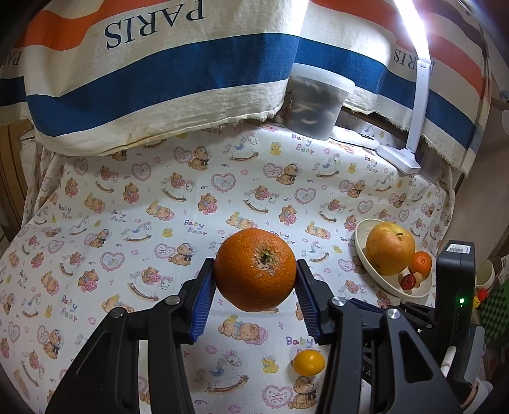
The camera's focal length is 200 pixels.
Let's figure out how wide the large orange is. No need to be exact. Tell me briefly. Probably around 5 centimeters.
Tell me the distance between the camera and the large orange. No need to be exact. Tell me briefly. About 10 centimeters from the camera.
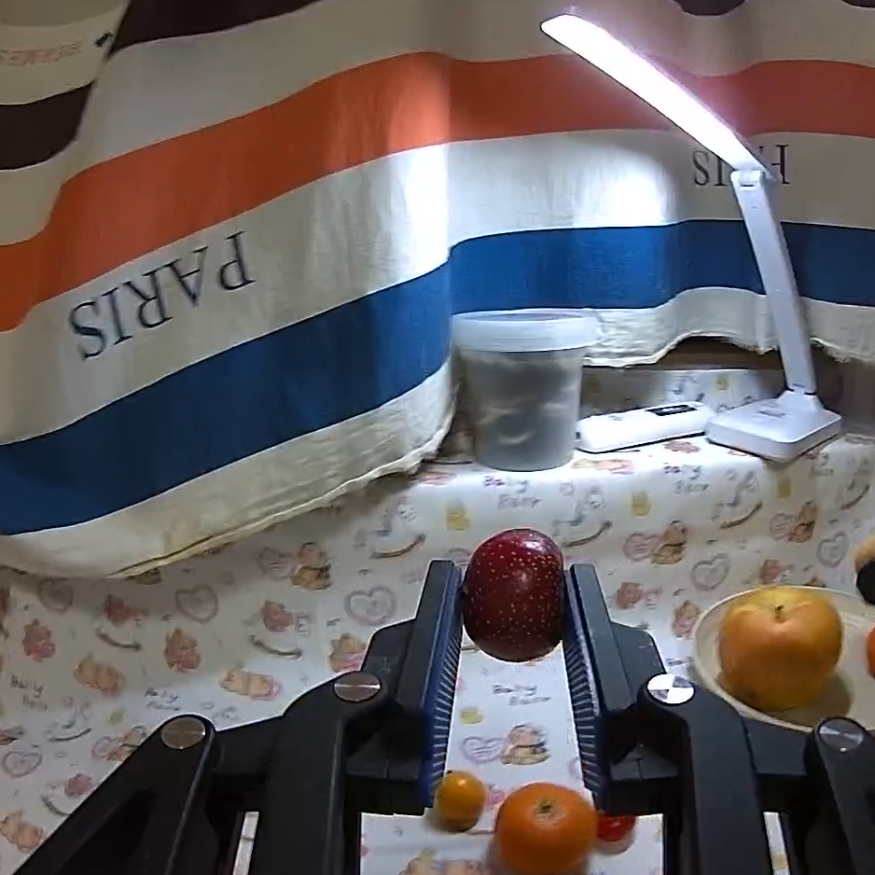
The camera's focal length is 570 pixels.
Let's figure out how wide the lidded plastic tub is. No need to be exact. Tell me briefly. Probably around 8 centimeters.
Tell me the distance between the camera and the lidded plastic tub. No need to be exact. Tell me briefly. About 39 centimeters from the camera.
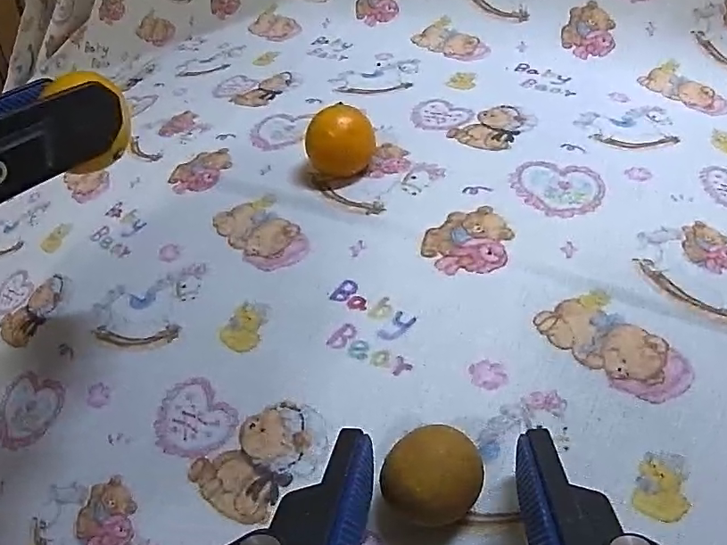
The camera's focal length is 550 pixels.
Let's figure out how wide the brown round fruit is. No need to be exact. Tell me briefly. Probably around 2 centimeters.
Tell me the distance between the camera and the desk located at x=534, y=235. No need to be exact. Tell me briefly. About 19 centimeters from the camera.
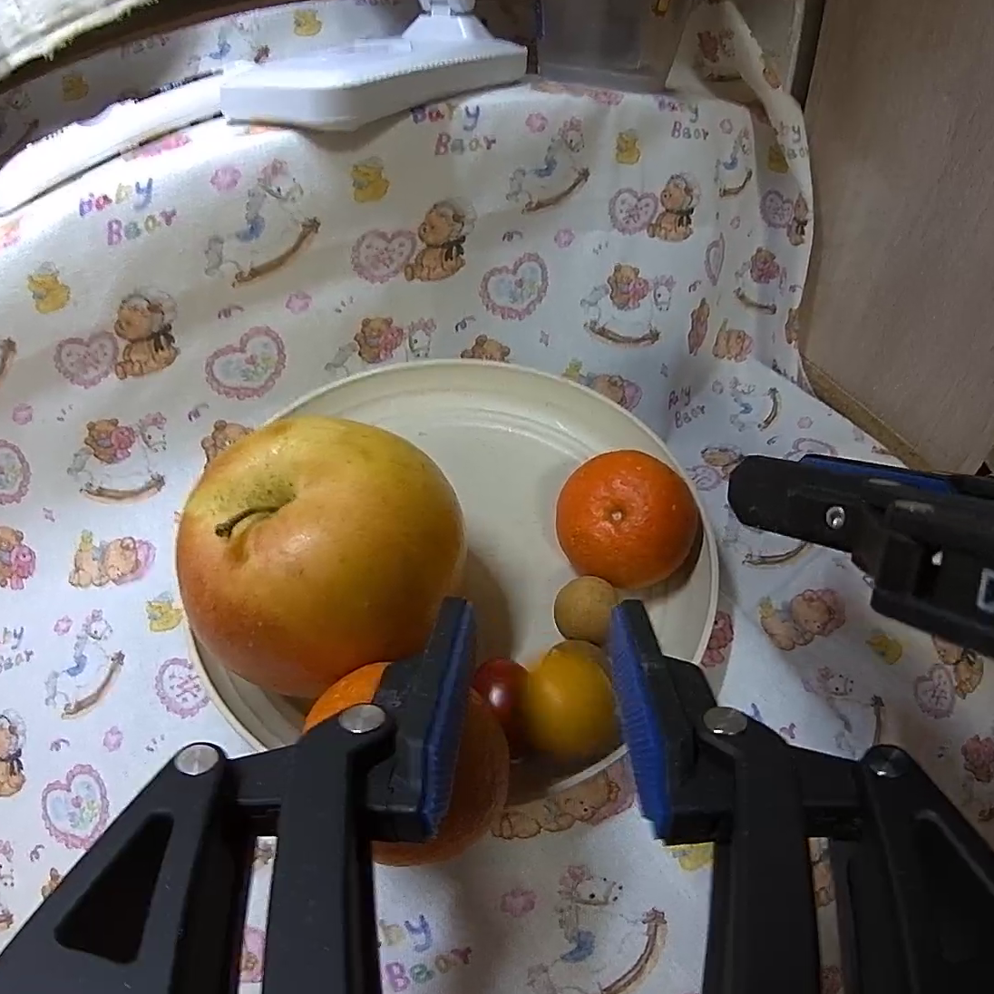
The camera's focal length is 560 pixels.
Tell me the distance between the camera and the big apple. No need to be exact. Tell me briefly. About 12 centimeters from the camera.
